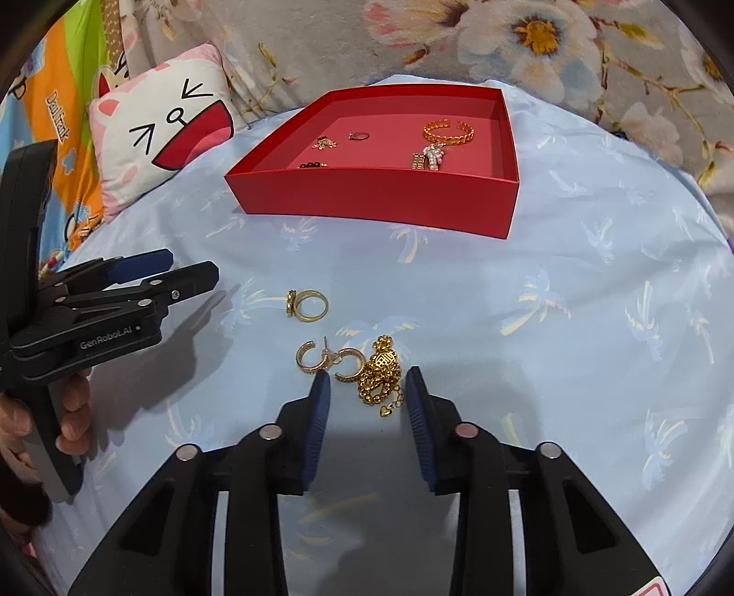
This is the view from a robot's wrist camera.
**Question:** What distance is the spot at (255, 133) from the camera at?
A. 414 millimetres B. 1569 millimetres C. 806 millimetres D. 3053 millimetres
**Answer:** A. 414 millimetres

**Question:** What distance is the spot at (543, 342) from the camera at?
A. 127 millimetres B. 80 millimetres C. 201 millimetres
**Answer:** A. 127 millimetres

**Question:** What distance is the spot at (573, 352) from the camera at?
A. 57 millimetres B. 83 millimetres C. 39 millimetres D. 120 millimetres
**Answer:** D. 120 millimetres

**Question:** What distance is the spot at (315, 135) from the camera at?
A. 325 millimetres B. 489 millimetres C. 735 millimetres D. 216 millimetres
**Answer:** A. 325 millimetres

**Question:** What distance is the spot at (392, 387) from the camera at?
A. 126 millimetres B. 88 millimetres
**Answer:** A. 126 millimetres

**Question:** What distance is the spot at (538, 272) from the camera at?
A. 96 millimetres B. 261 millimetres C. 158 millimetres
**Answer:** C. 158 millimetres

